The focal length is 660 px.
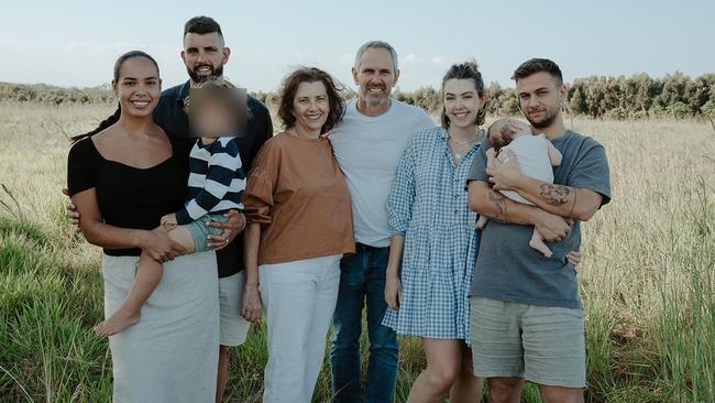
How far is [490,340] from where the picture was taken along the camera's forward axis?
9.52 ft

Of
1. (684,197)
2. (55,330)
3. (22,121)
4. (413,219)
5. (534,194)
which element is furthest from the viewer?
(22,121)

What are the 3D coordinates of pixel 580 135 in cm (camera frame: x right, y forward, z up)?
(100, 296, 29)

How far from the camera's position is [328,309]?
11.1ft

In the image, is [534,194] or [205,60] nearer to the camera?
[534,194]

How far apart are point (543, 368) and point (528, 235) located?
0.56 meters

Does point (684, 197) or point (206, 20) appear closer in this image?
point (206, 20)

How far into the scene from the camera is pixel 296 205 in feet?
10.9

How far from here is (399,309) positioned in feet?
10.8

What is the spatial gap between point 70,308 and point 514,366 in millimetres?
3240

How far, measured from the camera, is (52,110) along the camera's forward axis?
20.8 meters

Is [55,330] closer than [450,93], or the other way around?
[450,93]

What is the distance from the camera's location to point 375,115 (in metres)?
3.70

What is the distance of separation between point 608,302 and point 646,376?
63 cm

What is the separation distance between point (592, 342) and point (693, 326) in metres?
1.34

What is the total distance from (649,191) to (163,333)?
15.1 ft

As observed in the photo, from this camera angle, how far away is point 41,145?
13219 mm

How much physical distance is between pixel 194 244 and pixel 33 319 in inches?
80.9

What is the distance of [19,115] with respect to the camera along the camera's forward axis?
18.4 meters

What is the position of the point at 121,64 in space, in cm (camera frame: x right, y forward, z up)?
(-101, 282, 59)

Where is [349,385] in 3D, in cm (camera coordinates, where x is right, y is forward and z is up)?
(-5, 380, -106)

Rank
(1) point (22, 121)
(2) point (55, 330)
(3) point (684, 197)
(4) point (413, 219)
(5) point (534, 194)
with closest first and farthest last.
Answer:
(5) point (534, 194), (4) point (413, 219), (2) point (55, 330), (3) point (684, 197), (1) point (22, 121)

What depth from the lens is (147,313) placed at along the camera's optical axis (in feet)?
9.09
